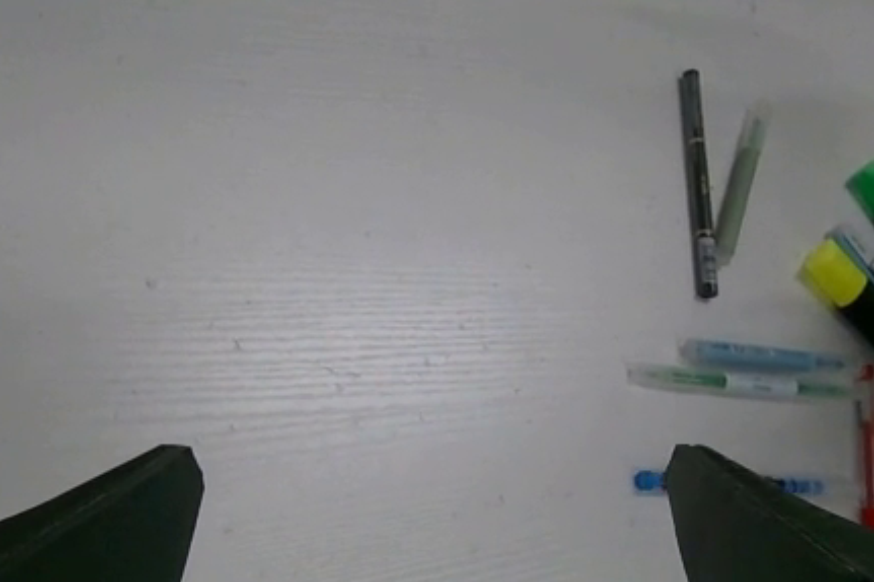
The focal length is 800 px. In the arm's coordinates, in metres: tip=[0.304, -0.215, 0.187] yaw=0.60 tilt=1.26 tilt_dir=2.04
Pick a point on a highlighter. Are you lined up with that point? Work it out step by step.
Highlighter: pixel (828, 272)
Going straight down, the gripper lands at: (270, 559)
Error right in the image ≈ 0.305 m
Error up in the image ≈ 0.174 m
Image right, in the arm's axes = (cos(yaw), sin(yaw)) = (cos(0.60), sin(0.60)) = (0.825, 0.565)
Image up, in the arm's axes = (-sin(yaw), cos(yaw)) = (-0.565, 0.825)
Move = error right * image right + error up * image up = 0.305 * (0.825, 0.565) + 0.174 * (-0.565, 0.825) = (0.153, 0.316) m
Goal = tip + move = (0.304, -0.215) + (0.153, 0.316) = (0.457, 0.101) m
Distance to move = sqrt(0.153^2 + 0.316^2) = 0.351 m
Lined up (within 0.02 m)? 0.351 >= 0.02, so no
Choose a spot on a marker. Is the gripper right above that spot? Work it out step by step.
Marker: pixel (692, 110)
Going straight down, the gripper lands at: (270, 559)
Error right in the image ≈ 0.216 m
Error up in the image ≈ 0.258 m
Image right, in the arm's axes = (cos(yaw), sin(yaw)) = (cos(0.60), sin(0.60)) = (0.825, 0.565)
Image up, in the arm's axes = (-sin(yaw), cos(yaw)) = (-0.565, 0.825)
Move = error right * image right + error up * image up = 0.216 * (0.825, 0.565) + 0.258 * (-0.565, 0.825) = (0.032, 0.335) m
Goal = tip + move = (0.304, -0.215) + (0.032, 0.335) = (0.336, 0.120) m
Distance to move = sqrt(0.032^2 + 0.335^2) = 0.337 m
Lined up (within 0.02 m)? 0.337 >= 0.02, so no
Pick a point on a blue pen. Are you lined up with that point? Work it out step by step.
Blue pen: pixel (696, 351)
Going straight down, the gripper lands at: (270, 559)
Error right in the image ≈ 0.204 m
Error up in the image ≈ 0.110 m
Image right, in the arm's axes = (cos(yaw), sin(yaw)) = (cos(0.60), sin(0.60)) = (0.825, 0.565)
Image up, in the arm's axes = (-sin(yaw), cos(yaw)) = (-0.565, 0.825)
Move = error right * image right + error up * image up = 0.204 * (0.825, 0.565) + 0.110 * (-0.565, 0.825) = (0.106, 0.206) m
Goal = tip + move = (0.304, -0.215) + (0.106, 0.206) = (0.410, -0.009) m
Distance to move = sqrt(0.106^2 + 0.206^2) = 0.232 m
Lined up (within 0.02 m)? 0.232 >= 0.02, so no
